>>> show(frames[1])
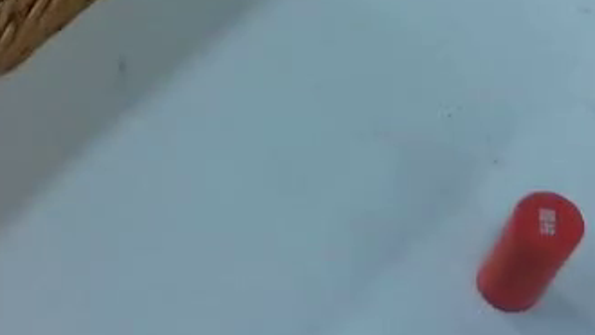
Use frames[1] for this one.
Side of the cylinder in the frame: right.
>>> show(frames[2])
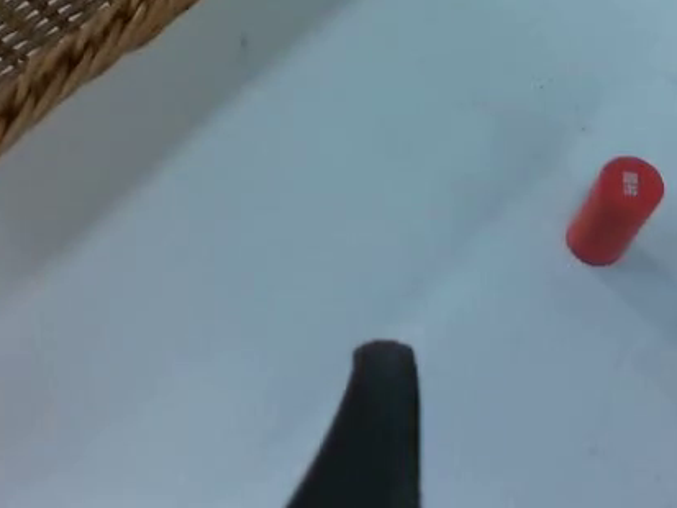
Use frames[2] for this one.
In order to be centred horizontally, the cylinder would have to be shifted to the left.
